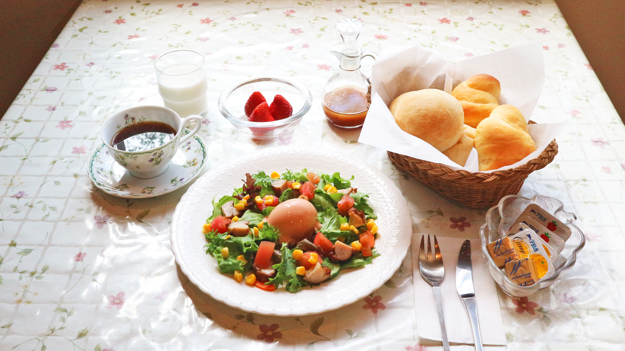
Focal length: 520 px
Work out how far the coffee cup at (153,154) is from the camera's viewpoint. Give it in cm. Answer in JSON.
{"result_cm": 63.5}

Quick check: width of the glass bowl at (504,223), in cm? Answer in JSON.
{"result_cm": 11.9}

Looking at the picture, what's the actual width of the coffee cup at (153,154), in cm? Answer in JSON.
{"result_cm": 12.1}

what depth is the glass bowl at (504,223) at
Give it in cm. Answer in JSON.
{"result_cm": 60.2}

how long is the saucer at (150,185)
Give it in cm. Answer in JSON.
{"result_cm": 15.0}

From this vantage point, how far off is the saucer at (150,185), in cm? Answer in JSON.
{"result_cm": 66.3}

